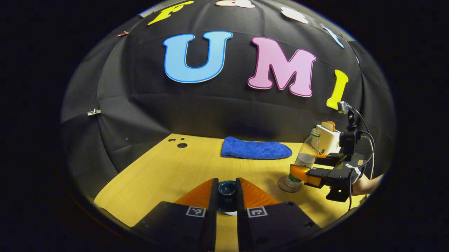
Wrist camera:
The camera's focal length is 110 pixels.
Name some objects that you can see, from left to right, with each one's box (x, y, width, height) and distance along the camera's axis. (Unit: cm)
- blue letter U: [163, 31, 70, 52]; 40.1 cm
- blue cloth: [221, 137, 71, 23]; 51.5 cm
- pink letter M: [248, 37, 68, 60]; 35.7 cm
- round coaster: [277, 175, 26, 17]; 30.1 cm

